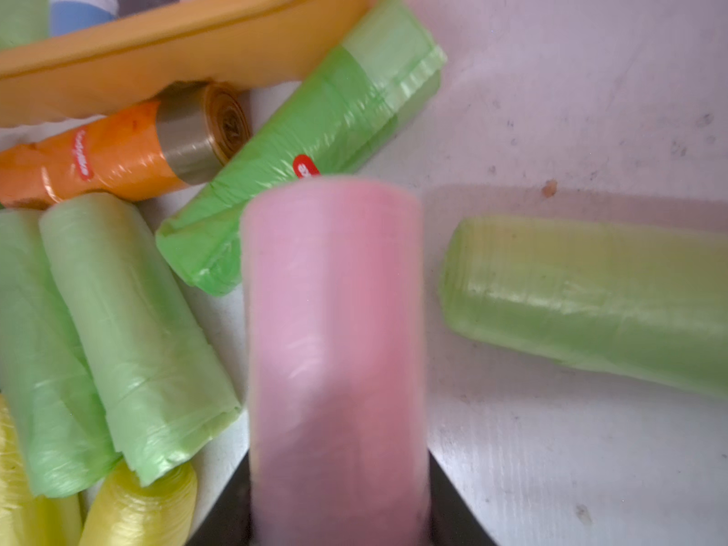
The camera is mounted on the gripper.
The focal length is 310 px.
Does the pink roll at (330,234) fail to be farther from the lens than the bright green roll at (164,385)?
yes
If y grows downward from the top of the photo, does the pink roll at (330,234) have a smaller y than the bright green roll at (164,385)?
yes
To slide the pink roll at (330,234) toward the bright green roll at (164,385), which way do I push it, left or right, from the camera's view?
left
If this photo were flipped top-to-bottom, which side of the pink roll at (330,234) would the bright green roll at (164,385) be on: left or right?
left
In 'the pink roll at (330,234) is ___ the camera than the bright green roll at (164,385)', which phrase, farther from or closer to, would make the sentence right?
closer to
